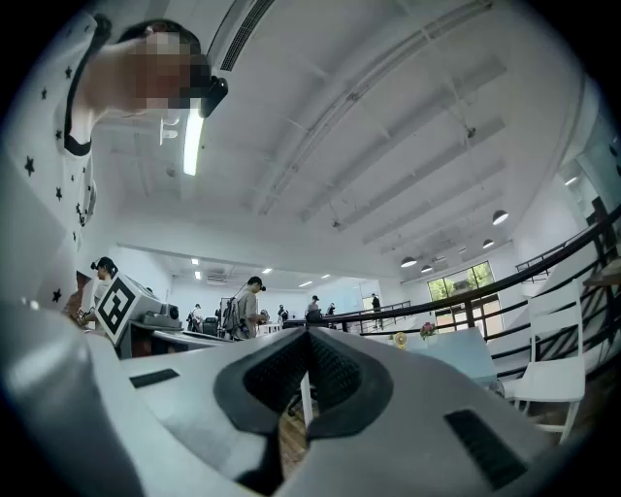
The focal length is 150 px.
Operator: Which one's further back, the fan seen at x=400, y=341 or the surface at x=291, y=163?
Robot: The surface at x=291, y=163 is deeper.
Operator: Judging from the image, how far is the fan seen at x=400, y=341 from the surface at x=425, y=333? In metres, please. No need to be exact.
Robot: 0.2 m or so.
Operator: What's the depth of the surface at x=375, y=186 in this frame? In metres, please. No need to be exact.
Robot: Depth: 3.2 m.
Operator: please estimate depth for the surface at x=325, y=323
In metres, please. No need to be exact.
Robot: Its depth is about 1.7 m.
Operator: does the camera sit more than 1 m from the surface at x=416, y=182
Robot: yes
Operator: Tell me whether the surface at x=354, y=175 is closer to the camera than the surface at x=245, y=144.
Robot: no
